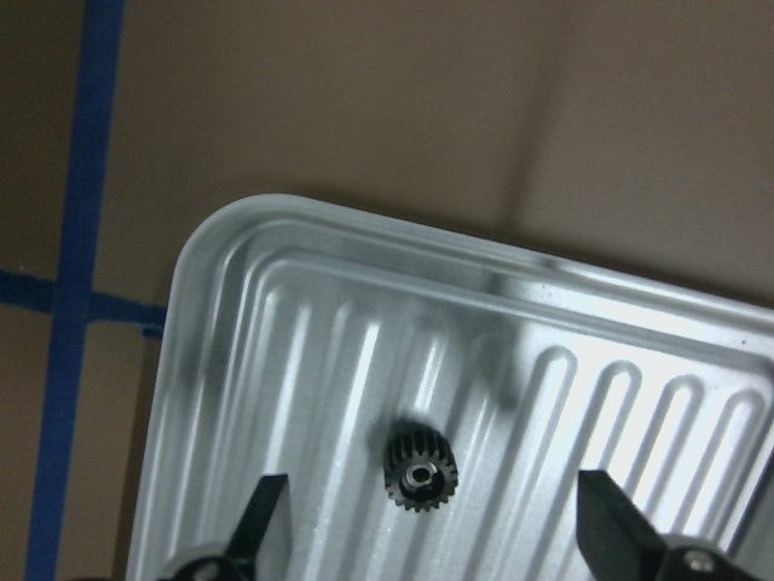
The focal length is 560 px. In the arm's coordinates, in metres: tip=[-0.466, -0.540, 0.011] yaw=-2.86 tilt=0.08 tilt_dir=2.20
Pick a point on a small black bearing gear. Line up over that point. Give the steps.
Small black bearing gear: at (420, 469)
Going straight down, the gripper lands at: (430, 492)
Offset right in the image ≈ -0.003 m
Offset up in the image ≈ 0.005 m
Image right, in the arm's axes = (cos(yaw), sin(yaw)) = (cos(-2.86), sin(-2.86)) = (-0.961, -0.278)
Image up, in the arm's axes = (-sin(yaw), cos(yaw)) = (0.278, -0.961)
Move = offset right × image right + offset up × image up = -0.003 × (-0.961, -0.278) + 0.005 × (0.278, -0.961) = (0.004, -0.004) m
Goal = tip + move = (-0.466, -0.540) + (0.004, -0.004) = (-0.462, -0.544) m
Length of the move = √(0.004² + (-0.004)²) = 0.006 m
Lined up before moving (within 0.02 m)? 0.006 < 0.02, so yes
